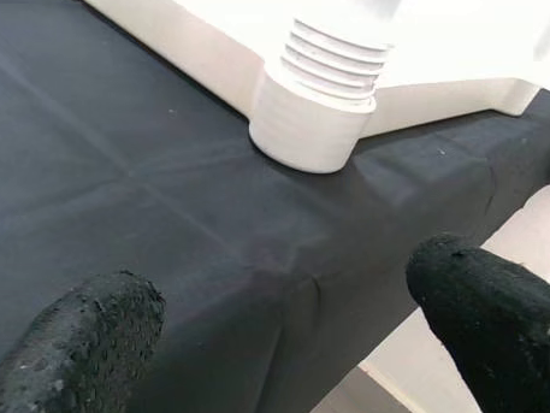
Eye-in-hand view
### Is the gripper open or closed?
It is open

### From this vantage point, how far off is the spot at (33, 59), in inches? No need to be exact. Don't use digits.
Ten inches.

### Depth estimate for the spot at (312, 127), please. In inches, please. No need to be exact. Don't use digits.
Nine inches.

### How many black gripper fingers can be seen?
Two black gripper fingers can be seen.

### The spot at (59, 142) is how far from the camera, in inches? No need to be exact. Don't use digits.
Eight inches.

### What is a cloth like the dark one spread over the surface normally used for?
Covering a table

